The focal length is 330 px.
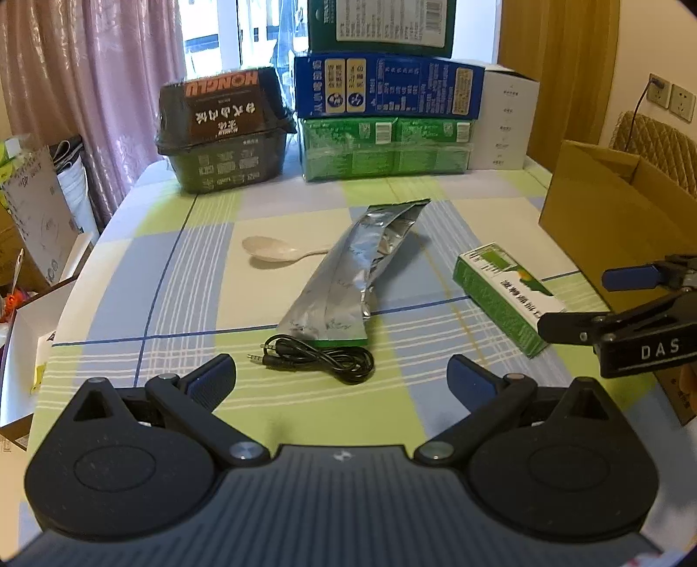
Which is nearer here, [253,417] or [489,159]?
[253,417]

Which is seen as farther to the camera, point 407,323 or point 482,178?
point 482,178

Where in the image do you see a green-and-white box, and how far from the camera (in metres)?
(500, 292), 0.258 metres

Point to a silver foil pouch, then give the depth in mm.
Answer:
[357,274], 242 mm

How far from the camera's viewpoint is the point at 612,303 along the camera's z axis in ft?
0.887

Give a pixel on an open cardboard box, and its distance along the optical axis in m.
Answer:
(610,204), 0.255 m

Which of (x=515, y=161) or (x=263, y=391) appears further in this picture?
(x=515, y=161)

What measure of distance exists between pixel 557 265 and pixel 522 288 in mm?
123

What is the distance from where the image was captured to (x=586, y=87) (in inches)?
24.03

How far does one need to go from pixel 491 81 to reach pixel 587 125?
0.609 metres

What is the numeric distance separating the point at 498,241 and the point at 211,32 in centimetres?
163.5

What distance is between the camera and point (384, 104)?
0.405 meters

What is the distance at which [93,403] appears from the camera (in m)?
0.069

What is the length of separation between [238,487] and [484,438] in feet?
0.177

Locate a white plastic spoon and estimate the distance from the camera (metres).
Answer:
(279, 253), 0.331 metres

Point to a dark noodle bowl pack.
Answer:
[227,135]

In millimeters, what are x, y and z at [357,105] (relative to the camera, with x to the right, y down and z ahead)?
(20, -235, 400)

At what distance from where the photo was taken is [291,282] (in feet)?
1.025

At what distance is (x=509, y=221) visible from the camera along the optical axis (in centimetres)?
39.8

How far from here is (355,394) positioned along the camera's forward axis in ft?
0.741

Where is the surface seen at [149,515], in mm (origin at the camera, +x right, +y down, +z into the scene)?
(-33, 40, 36)

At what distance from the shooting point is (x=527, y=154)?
2.402ft

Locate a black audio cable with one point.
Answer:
(322,357)
